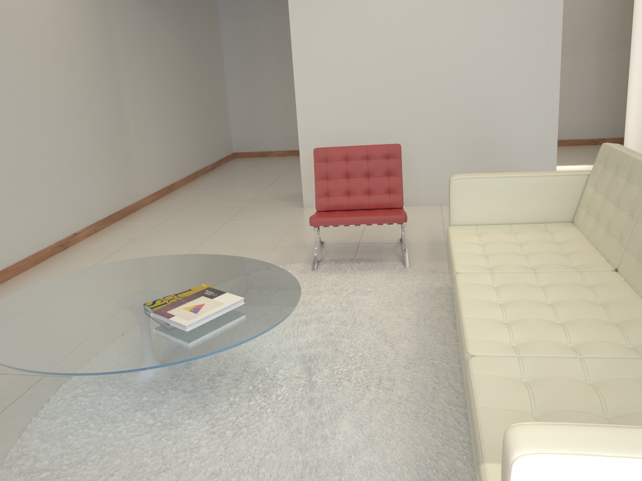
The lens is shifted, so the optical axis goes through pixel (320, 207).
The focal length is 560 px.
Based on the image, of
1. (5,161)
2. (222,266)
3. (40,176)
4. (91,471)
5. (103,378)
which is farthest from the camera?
(40,176)

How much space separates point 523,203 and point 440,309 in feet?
2.64

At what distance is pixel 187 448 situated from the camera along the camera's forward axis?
7.25 ft

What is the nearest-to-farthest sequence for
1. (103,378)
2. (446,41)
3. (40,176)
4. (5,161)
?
1. (103,378)
2. (5,161)
3. (40,176)
4. (446,41)

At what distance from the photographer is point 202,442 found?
2.24 meters

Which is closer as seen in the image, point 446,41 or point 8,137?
point 8,137

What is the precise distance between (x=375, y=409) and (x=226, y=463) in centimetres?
66

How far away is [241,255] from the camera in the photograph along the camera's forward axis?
450 cm

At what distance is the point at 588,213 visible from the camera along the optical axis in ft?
10.1

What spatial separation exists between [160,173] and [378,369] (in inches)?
191

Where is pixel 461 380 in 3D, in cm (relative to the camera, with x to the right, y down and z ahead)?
(65, 79, 254)

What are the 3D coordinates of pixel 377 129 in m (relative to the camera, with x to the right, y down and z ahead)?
(0.56, -0.77, 5.49)

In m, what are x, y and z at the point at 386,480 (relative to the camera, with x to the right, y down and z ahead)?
(0.23, 0.97, 1.98)

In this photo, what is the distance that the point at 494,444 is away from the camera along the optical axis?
149 centimetres

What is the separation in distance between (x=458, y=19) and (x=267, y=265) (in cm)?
329

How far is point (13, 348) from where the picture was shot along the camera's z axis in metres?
2.29

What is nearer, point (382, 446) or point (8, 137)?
point (382, 446)

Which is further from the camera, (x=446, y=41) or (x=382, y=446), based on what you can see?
(x=446, y=41)

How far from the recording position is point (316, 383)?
2.60m

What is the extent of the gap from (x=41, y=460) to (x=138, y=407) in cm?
43

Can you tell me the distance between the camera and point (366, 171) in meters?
4.36

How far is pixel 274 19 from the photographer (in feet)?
28.7

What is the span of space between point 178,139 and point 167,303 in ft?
16.6
